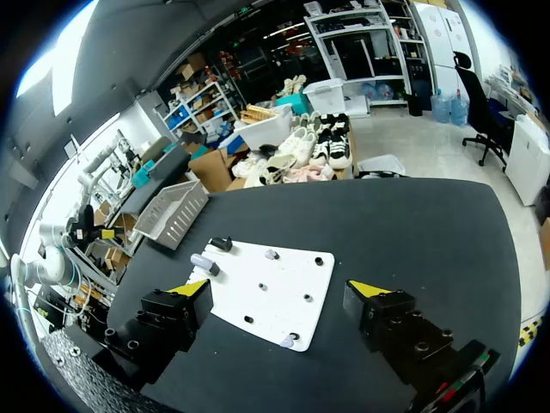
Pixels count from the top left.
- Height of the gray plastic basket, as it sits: 81 mm
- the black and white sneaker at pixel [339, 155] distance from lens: 776 mm
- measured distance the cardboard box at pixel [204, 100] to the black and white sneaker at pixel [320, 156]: 3440 mm
